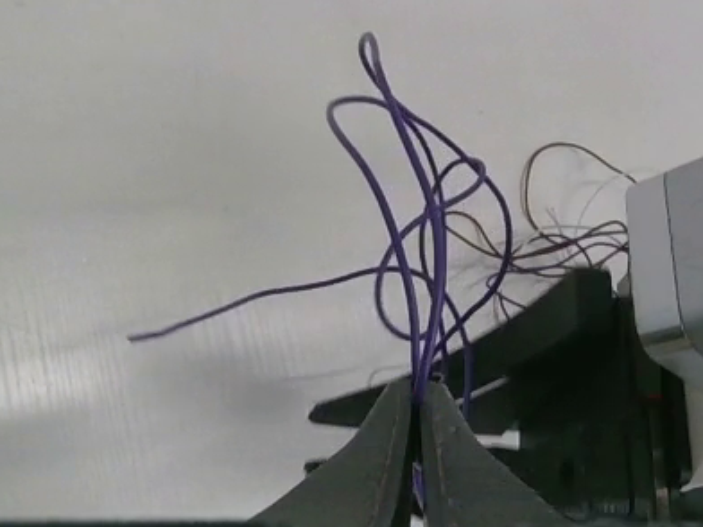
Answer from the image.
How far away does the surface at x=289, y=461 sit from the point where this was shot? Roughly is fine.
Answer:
0.34 m.
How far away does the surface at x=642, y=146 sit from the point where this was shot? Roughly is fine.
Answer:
0.53 m.
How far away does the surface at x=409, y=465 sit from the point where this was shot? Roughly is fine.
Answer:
0.10 m.
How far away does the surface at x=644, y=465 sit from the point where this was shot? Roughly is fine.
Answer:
0.17 m.
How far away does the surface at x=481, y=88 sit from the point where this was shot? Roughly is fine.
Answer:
0.45 m.
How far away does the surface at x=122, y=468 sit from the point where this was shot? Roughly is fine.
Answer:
0.31 m.
